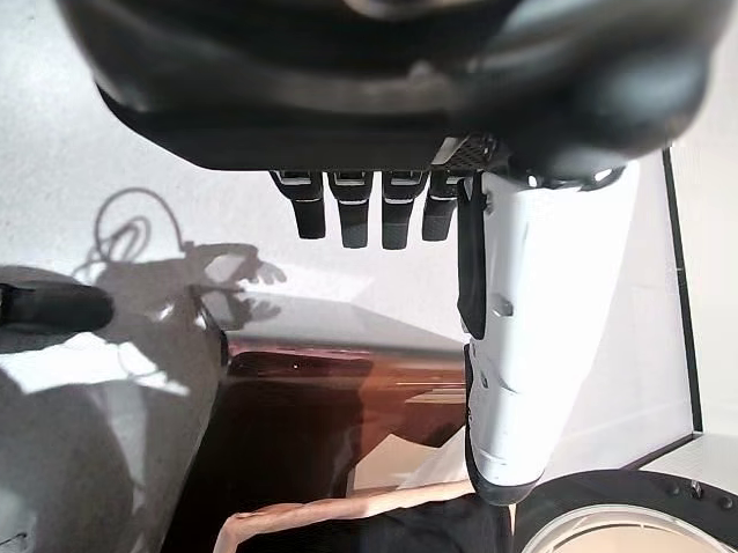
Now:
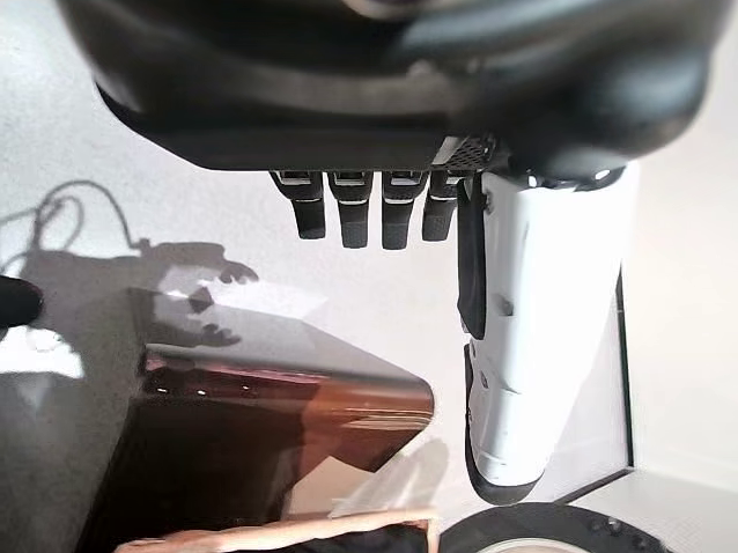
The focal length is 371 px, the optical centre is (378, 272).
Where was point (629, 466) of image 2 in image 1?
[697, 431]
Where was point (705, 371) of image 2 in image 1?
out of view
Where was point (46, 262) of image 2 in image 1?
[112, 268]
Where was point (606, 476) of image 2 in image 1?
[673, 441]
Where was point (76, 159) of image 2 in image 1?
[126, 168]
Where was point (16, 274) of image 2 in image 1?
[86, 281]
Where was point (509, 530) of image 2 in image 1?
[582, 497]
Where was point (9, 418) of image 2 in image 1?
[98, 412]
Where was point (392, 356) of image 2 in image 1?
[441, 333]
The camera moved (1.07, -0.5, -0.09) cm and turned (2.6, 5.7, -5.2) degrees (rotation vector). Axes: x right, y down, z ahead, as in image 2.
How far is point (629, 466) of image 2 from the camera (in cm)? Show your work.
Same point in image 1: (697, 431)
Lens distortion: small
Corrected for the turn = (697, 431) rotated by (-2.6, -5.7, 5.2) degrees = (628, 464)
Disparity in y = 464 - 466 = -2 px, too small to triangulate
Depth by eye ≈ 146.0 cm
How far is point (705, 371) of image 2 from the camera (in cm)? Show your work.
Same point in image 1: out of view, so can't triangulate
Depth by eye ≈ 128.9 cm
